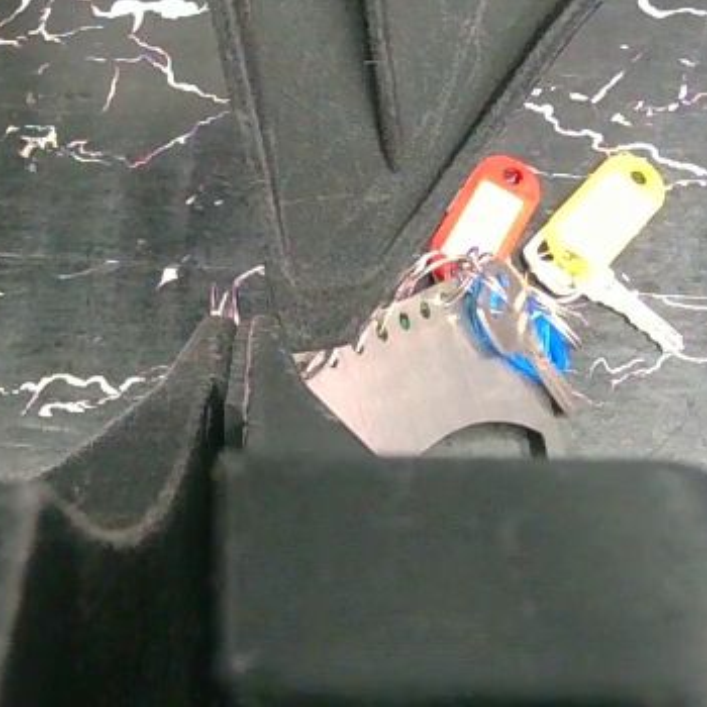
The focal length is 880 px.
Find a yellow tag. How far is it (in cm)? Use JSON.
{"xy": [592, 227], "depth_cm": 27.2}
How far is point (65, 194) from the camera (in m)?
0.271
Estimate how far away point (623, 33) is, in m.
0.304
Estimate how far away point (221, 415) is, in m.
0.097
